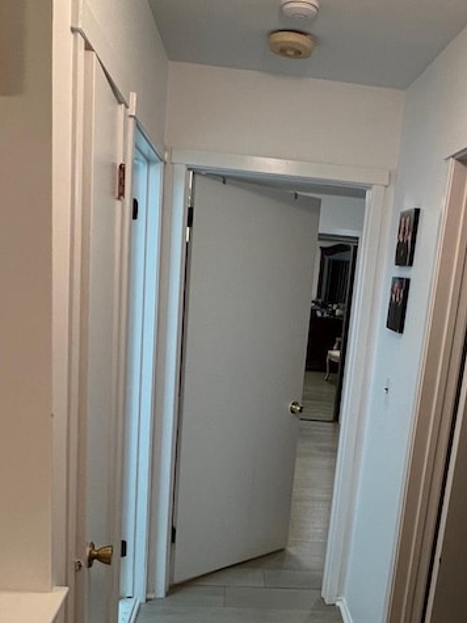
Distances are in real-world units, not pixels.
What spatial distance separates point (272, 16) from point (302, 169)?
68cm

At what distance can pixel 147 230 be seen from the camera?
2624 millimetres

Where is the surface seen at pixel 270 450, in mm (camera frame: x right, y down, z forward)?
(203, 753, 3129)

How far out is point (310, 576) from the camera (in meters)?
3.04

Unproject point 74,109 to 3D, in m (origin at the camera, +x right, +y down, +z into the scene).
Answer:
(-0.31, -0.39, 1.30)

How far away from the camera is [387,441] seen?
2.26m

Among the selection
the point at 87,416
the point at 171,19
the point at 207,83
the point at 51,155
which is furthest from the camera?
the point at 207,83

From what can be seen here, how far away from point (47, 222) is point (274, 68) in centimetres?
169

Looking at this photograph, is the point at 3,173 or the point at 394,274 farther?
the point at 394,274

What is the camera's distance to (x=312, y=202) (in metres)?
3.13

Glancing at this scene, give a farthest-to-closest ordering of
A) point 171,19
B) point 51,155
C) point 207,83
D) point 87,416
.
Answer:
1. point 207,83
2. point 171,19
3. point 87,416
4. point 51,155

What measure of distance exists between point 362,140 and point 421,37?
60cm

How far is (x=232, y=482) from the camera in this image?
2.99 meters

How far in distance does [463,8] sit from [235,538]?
2.52 metres

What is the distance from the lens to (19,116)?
1.14 m

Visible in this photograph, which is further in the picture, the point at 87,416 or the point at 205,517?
the point at 205,517

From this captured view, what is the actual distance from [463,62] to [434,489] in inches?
54.3

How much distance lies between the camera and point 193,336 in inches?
109

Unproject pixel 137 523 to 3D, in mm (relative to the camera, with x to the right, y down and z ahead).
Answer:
(-450, 997, 2721)

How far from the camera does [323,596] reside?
2.81 metres

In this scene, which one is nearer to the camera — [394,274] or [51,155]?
[51,155]

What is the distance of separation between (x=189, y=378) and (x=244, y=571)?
1162 mm

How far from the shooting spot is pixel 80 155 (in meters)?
1.33
